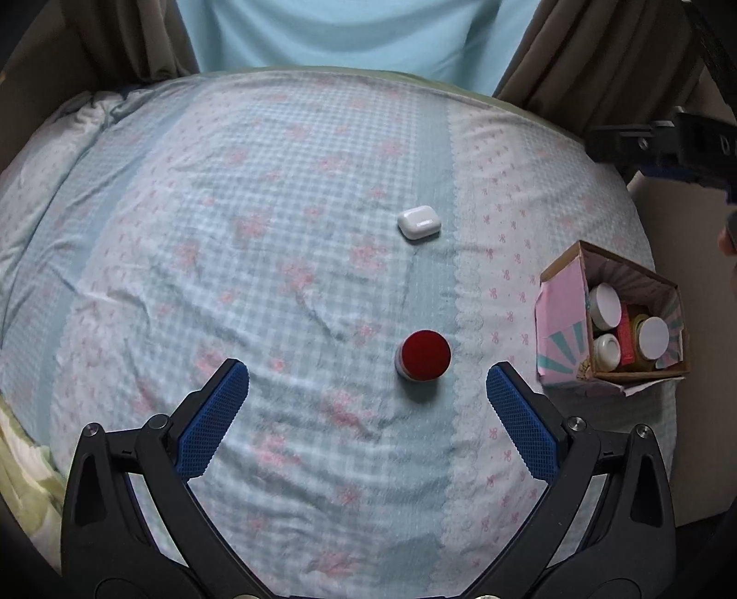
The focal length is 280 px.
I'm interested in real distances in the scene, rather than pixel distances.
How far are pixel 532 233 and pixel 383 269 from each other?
262 millimetres

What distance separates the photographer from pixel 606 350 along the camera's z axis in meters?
0.280

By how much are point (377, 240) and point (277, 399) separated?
233mm

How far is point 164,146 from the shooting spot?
0.421 m

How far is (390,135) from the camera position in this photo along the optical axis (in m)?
0.467

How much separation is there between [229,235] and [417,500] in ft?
1.323

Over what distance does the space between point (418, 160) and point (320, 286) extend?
276 mm

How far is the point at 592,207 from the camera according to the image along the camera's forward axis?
0.458 metres

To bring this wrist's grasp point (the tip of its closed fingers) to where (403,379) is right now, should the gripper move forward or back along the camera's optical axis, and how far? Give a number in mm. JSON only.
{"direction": "forward", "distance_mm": 170}

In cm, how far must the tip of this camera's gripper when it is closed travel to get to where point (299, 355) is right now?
19.0

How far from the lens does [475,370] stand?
1.027ft

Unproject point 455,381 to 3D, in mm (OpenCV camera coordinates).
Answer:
(101, 115, 305)

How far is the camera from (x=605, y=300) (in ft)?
0.987

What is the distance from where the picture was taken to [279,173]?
404mm

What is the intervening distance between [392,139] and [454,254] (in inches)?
9.59

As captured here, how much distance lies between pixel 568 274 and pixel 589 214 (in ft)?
0.932

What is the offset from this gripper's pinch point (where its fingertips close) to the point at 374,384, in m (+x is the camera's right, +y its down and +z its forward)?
(0.006, 0.076, 0.164)

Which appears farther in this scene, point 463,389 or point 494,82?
point 494,82

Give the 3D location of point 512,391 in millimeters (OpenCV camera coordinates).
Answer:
(52, 40, 89)

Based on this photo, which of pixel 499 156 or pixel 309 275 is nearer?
pixel 309 275

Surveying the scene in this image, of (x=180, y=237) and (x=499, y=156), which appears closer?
(x=180, y=237)

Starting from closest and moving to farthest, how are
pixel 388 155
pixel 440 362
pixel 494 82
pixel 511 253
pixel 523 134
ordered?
1. pixel 440 362
2. pixel 511 253
3. pixel 388 155
4. pixel 523 134
5. pixel 494 82

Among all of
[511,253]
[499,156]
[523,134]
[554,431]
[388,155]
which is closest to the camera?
[554,431]

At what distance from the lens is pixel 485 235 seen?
1.295 feet

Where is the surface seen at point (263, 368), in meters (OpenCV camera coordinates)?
(-0.115, 0.093, 0.285)

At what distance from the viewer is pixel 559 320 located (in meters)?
0.298

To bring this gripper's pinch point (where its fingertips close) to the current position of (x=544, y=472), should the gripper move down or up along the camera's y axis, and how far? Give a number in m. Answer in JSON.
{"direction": "down", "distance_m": 0.022}
